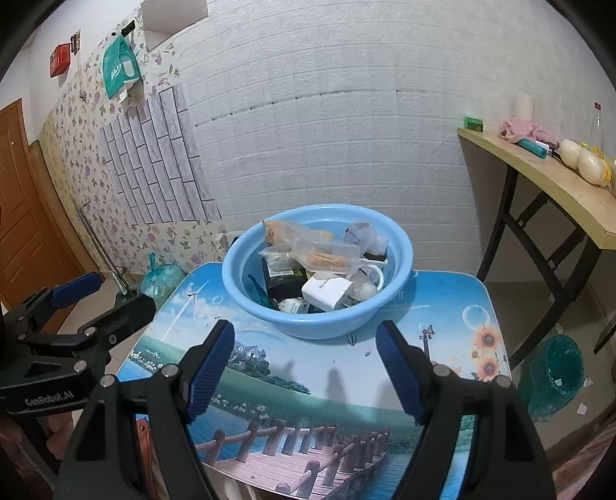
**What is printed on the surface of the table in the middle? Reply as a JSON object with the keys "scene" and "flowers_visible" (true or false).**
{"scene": "wooden walkway with railings by blue water", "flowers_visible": true}

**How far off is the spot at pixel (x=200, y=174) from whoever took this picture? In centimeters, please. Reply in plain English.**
80.7 centimetres or so.

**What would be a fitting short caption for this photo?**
Robot gripper facing a basin of assorted items

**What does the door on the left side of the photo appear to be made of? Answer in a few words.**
Brown wood

